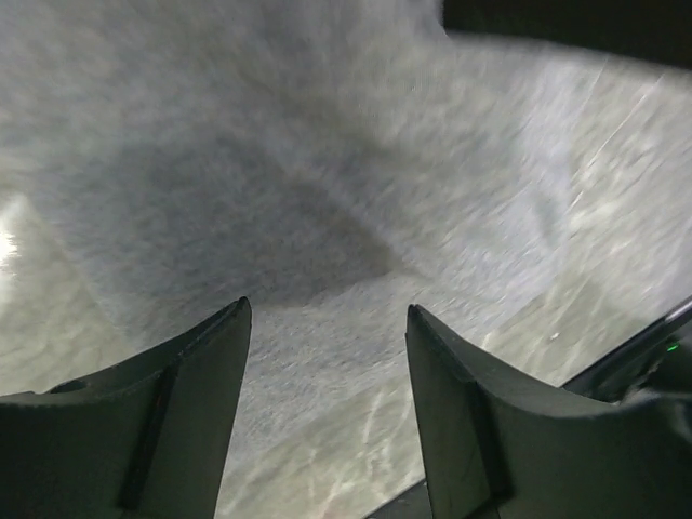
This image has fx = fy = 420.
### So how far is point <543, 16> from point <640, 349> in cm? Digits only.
43.9

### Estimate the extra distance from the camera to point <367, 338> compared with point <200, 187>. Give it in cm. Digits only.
7.6

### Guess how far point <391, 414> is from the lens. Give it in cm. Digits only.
26.6

